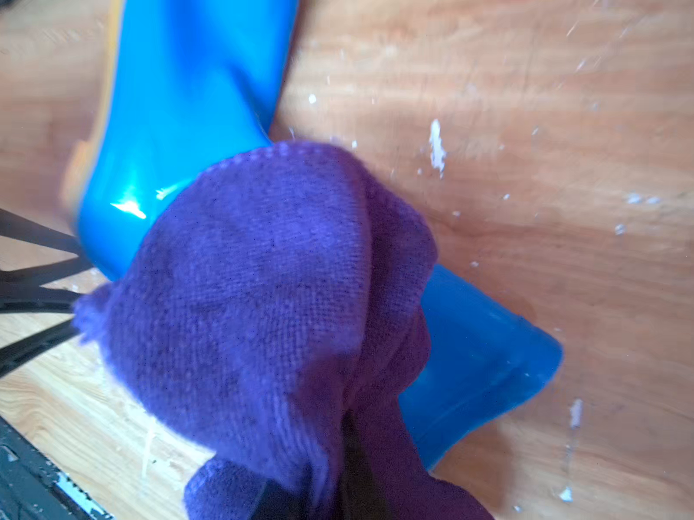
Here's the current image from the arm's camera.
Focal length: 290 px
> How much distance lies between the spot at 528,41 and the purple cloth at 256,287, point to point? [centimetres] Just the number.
20.1
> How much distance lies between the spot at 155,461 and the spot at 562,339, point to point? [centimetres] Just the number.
27.8
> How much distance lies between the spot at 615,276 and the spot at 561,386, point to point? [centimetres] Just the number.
5.4
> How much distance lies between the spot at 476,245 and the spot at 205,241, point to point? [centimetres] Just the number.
14.3
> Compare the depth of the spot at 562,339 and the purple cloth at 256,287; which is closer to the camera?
purple cloth at 256,287
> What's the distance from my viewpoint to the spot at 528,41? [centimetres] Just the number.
17.1
